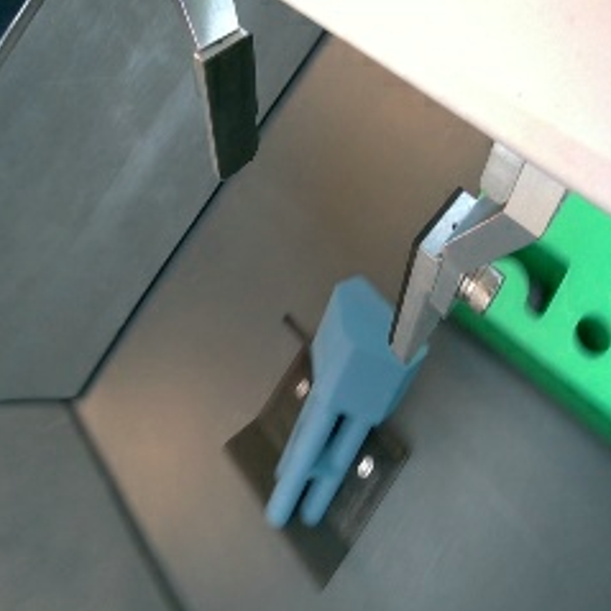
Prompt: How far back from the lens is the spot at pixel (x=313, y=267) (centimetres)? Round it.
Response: Roughly 40 centimetres

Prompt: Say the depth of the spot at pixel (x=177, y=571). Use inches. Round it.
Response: Roughly 15 inches

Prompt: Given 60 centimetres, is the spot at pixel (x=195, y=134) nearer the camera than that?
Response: Yes

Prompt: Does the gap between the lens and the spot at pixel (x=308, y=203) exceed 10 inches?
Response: Yes

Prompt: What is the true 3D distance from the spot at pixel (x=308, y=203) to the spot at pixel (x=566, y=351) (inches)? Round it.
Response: Roughly 10 inches

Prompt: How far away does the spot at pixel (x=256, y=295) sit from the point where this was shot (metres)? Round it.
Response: Roughly 0.41 metres

